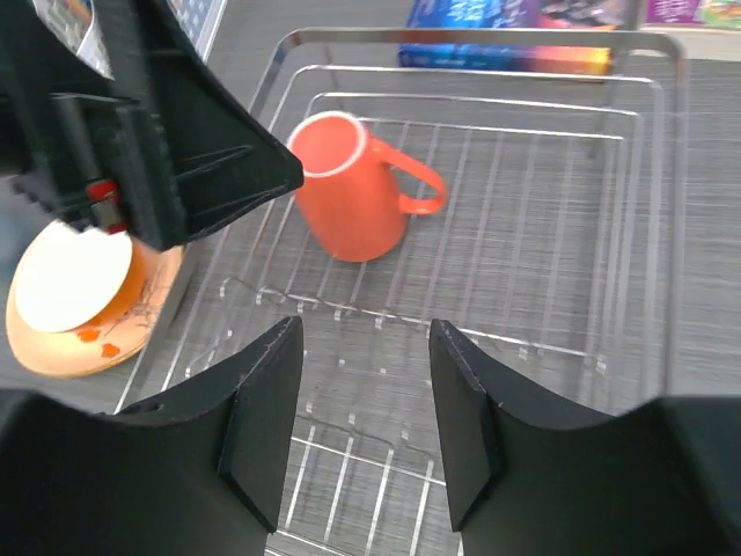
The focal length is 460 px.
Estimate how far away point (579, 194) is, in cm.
39.1
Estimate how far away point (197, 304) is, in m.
0.431
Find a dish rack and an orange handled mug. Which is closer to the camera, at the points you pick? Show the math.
Dish rack: pixel (549, 255), depth ≈ 37.6 cm
Orange handled mug: pixel (353, 205), depth ≈ 31.8 cm
Depths: 31.8 < 37.6
Closer to the camera: orange handled mug
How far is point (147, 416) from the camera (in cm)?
6.7
